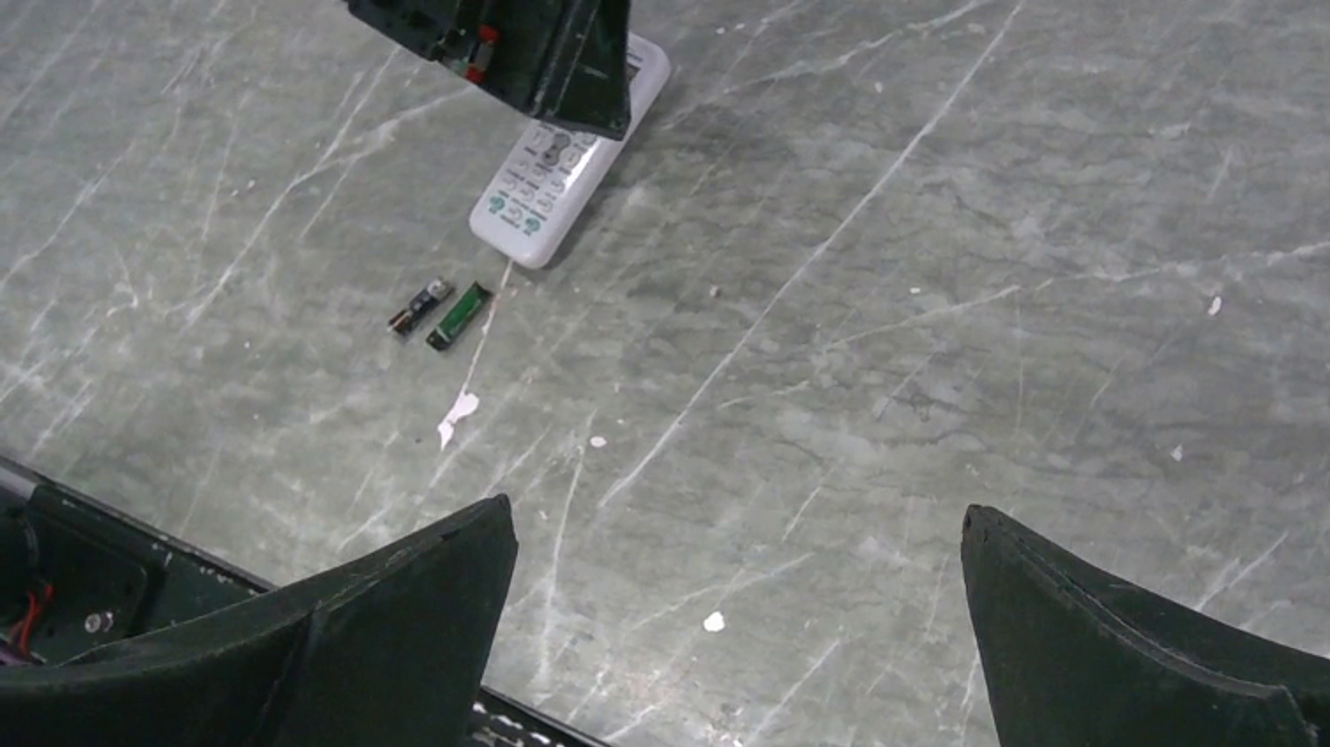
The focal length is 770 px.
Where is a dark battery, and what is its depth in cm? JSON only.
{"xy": [460, 316], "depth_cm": 40.7}
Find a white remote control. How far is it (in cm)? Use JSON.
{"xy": [548, 177], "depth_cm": 39.0}
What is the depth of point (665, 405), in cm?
38.1
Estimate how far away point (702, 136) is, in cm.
39.9
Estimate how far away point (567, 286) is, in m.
0.403
